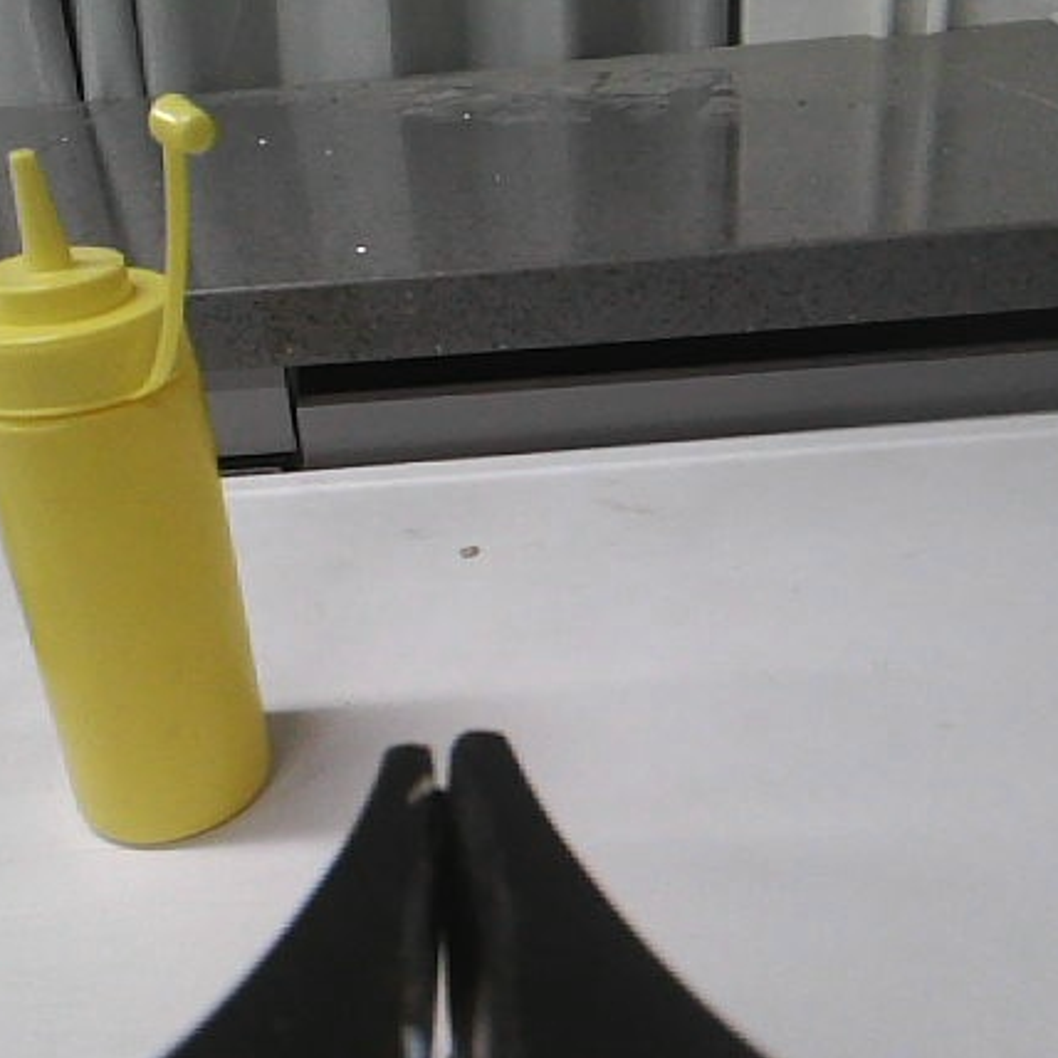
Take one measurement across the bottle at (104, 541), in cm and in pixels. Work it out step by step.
Real size ≈ 17.0 cm
Endpoints: (79, 247), (131, 840)
Size in pixels = sqrt((131 - 79)^2 + (840 - 247)^2) = 595 px
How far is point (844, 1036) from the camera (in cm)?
29.2
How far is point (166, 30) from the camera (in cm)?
107.2
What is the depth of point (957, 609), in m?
0.444
